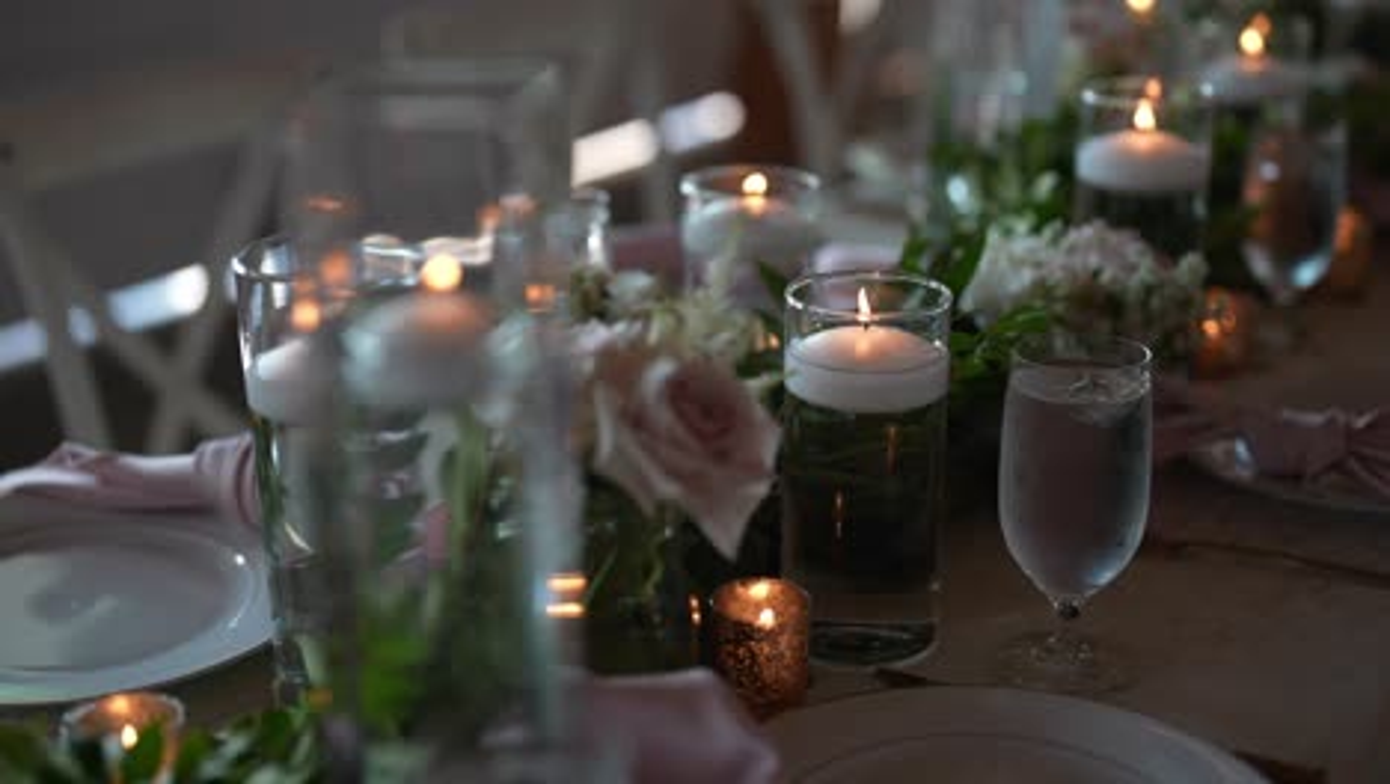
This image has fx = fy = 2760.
**Question:** Not the pixel distance, the real one: how far is the stemmed water goblet located at 1073,494 from the tall glass cylinder vase located at 292,423 (feet)?
**Answer:** approx. 1.3 ft

**Question:** What length does the tall glass cylinder vase located at 292,423 have (feet)?
**Answer:** approx. 0.7 ft

**Question:** Can u tell how long the stemmed water goblet located at 1073,494 is
(Unit: feet)
**Answer:** approx. 0.6 ft

**Question:** Check whether the width of the stemmed water goblet located at 1073,494 is under 0.52 ft.
**Answer:** yes

